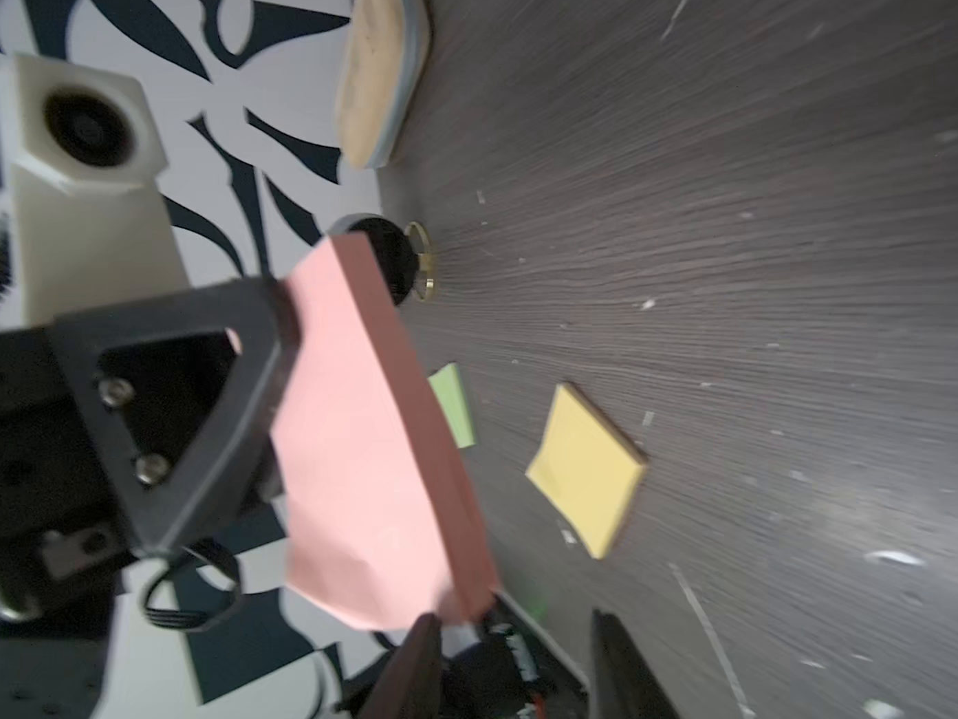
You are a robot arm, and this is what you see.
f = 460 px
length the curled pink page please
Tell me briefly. 7.8 cm end to end.
